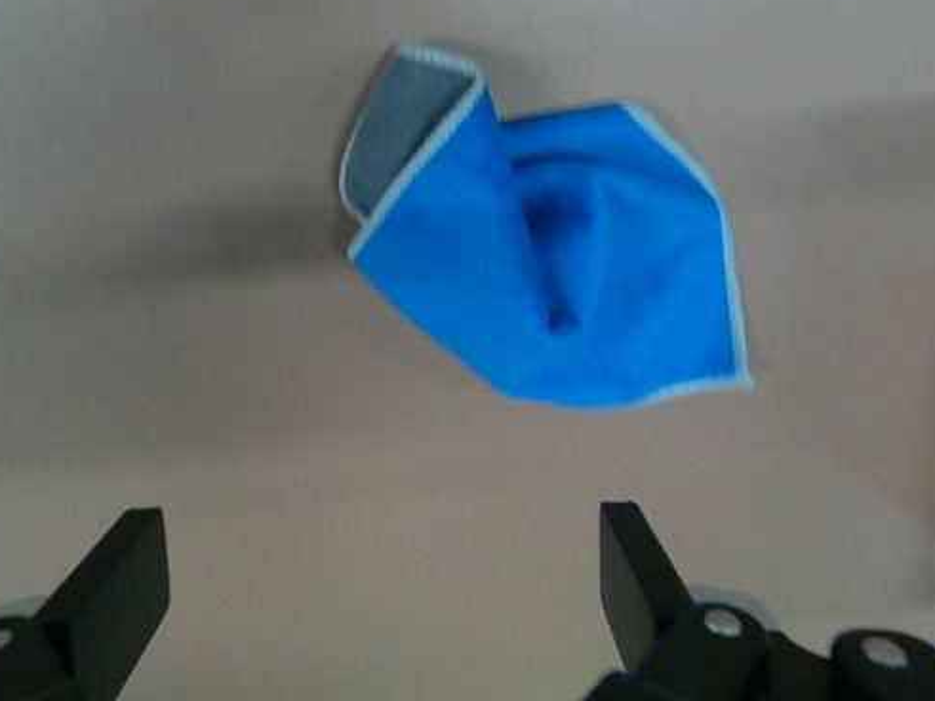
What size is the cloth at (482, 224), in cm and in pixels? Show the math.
Real size ~ 21.1 cm
Edge pixels: (338, 181), (741, 302)
Size in the image = sqrt((741 - 338)**2 + (302 - 181)**2) = 421 px
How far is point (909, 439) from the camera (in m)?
0.412
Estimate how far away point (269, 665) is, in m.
0.483
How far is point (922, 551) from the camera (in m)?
0.446
